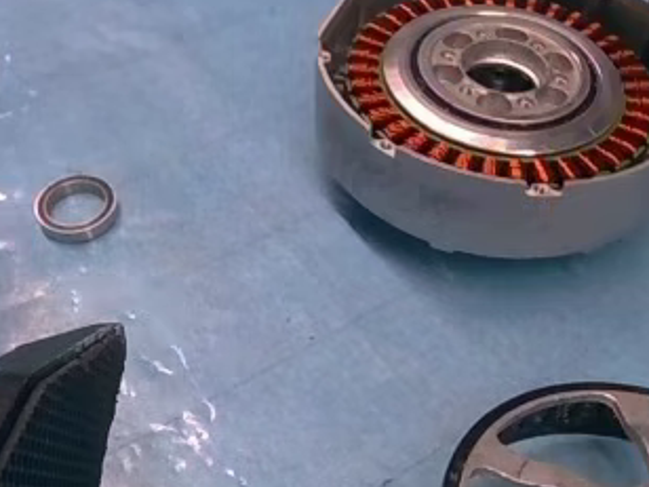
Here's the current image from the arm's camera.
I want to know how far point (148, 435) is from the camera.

Around 0.173 metres.

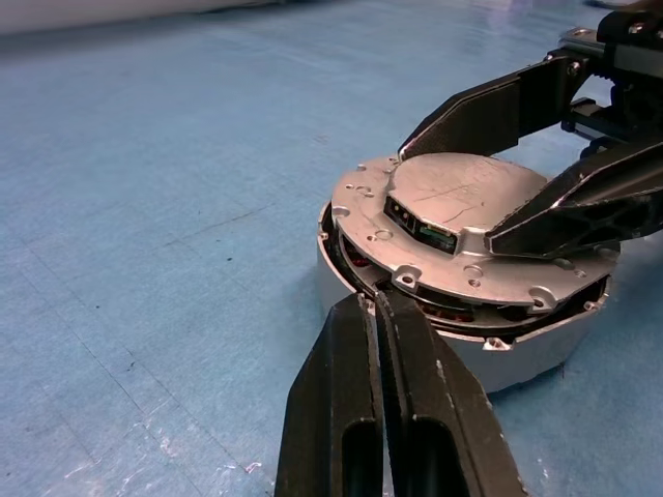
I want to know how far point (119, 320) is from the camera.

Around 0.148 metres.

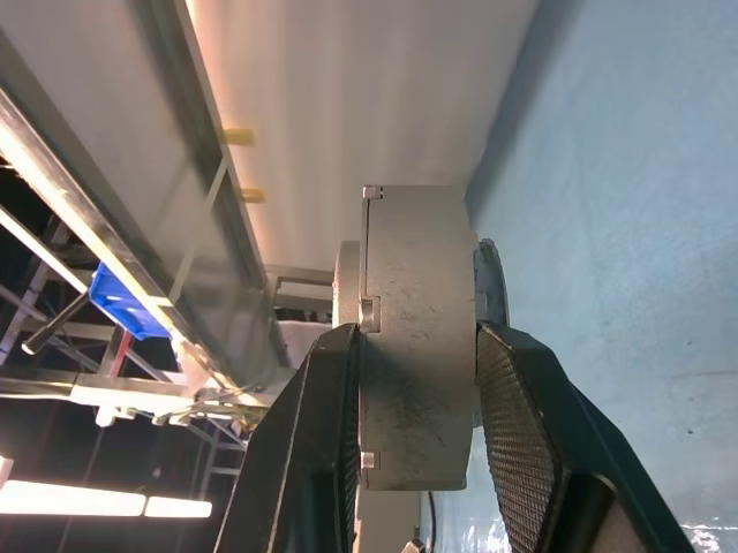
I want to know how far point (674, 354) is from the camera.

Around 0.228 metres.

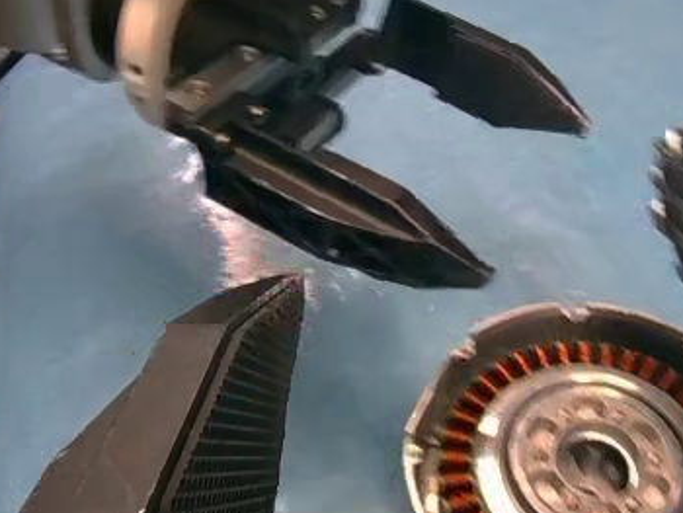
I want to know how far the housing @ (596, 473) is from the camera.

Around 0.189 metres.

